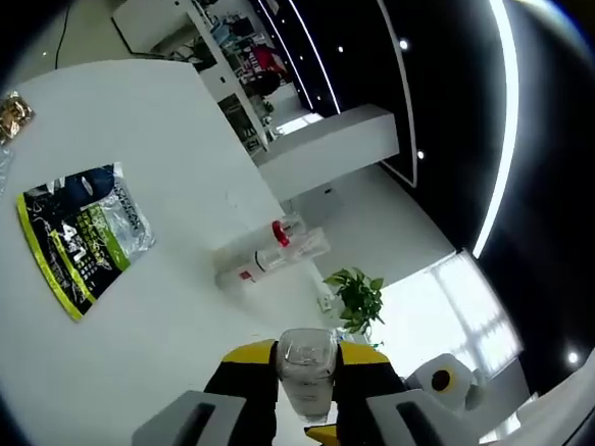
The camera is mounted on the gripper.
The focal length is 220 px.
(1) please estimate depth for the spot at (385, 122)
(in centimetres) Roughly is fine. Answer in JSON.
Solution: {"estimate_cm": 255}
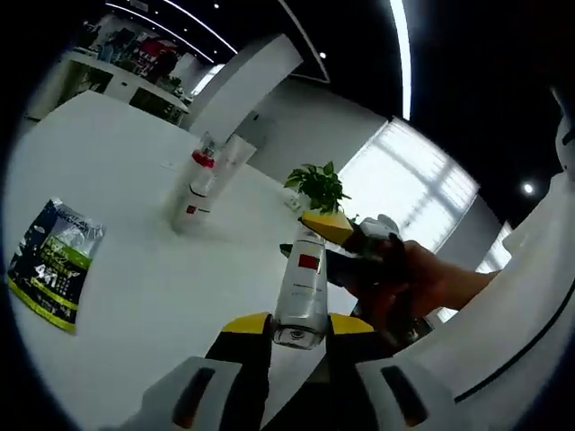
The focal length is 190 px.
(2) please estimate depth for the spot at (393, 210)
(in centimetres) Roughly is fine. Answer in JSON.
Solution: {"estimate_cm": 222}
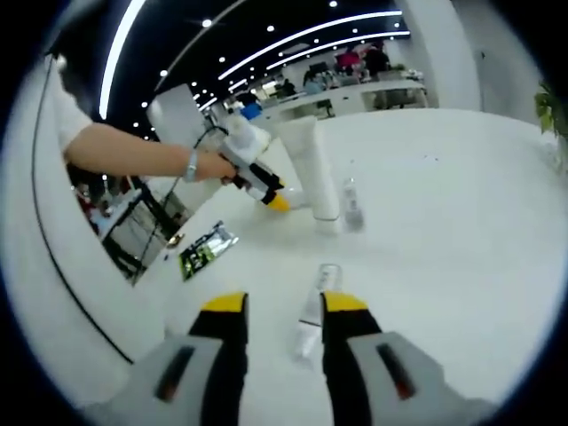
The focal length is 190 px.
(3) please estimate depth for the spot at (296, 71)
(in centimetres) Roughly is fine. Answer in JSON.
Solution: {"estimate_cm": 442}
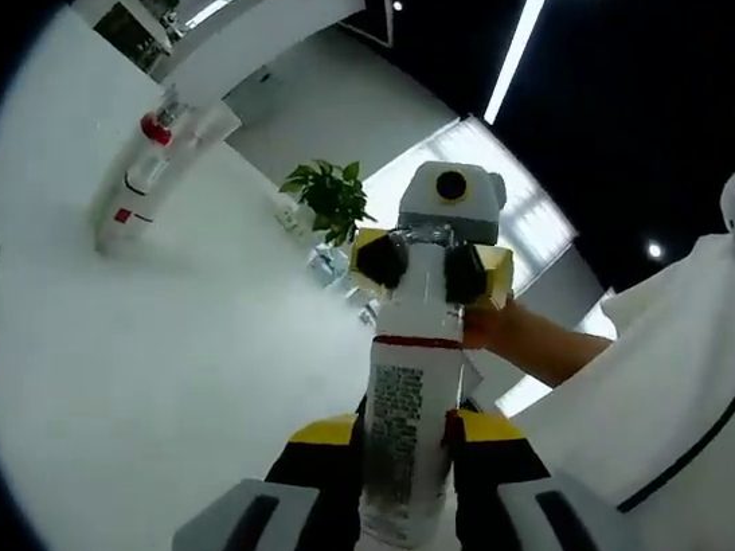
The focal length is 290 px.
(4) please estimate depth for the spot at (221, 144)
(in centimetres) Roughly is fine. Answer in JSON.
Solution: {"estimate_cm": 100}
